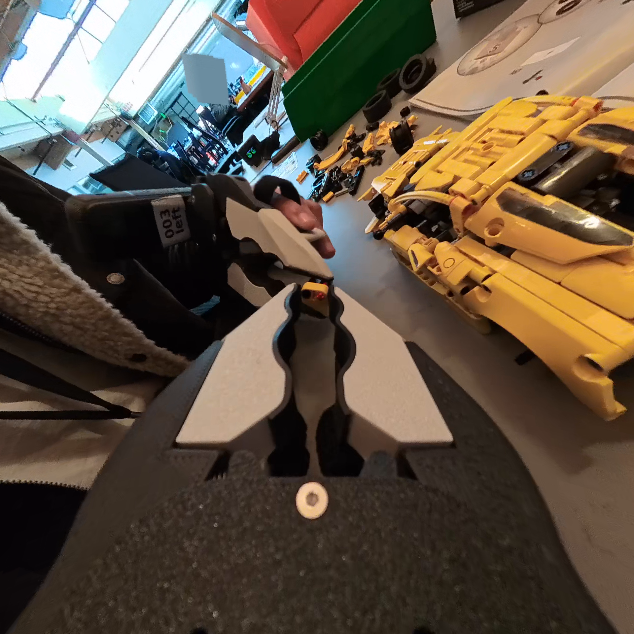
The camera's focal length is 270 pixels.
- the yellow car at (514, 219) z-depth: 12 cm
- depth reading for the point at (319, 207): 25 cm
- 3D distance between the yellow car at (514, 219) and the point at (319, 207): 16 cm
- dist the point at (382, 262) to the point at (535, 149): 13 cm
- viewer distance to the point at (115, 432): 25 cm
- depth to the point at (350, 572): 4 cm
